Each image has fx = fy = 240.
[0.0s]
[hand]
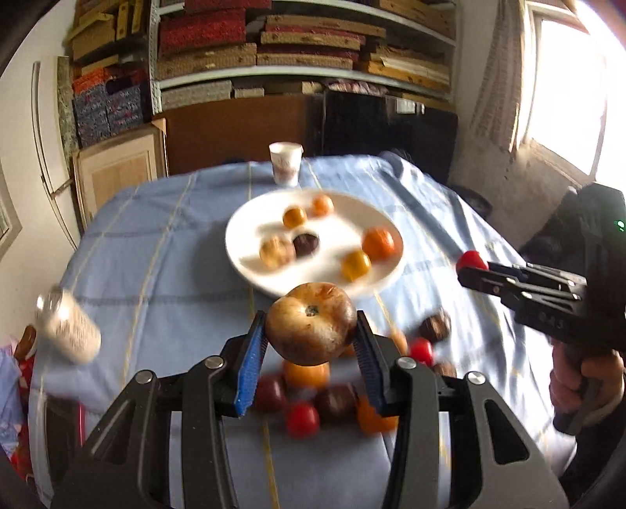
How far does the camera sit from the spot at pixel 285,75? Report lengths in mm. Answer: 1083
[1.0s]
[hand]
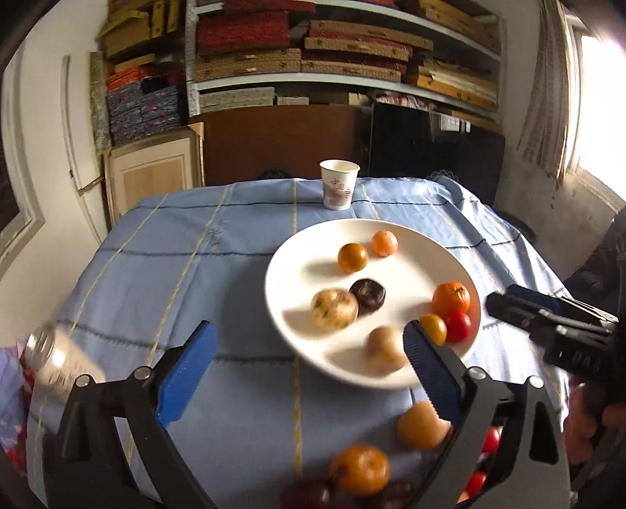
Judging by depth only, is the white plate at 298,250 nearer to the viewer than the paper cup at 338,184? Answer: Yep.
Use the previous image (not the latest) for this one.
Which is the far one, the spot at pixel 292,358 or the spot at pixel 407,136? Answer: spot at pixel 407,136
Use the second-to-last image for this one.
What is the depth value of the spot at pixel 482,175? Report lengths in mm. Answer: 1268
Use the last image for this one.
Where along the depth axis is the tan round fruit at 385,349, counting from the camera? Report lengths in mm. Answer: 189
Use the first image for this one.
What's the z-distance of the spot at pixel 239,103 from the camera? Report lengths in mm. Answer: 1041
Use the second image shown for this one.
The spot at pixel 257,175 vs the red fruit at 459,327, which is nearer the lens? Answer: red fruit at 459,327
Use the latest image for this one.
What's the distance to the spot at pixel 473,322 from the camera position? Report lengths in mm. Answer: 214
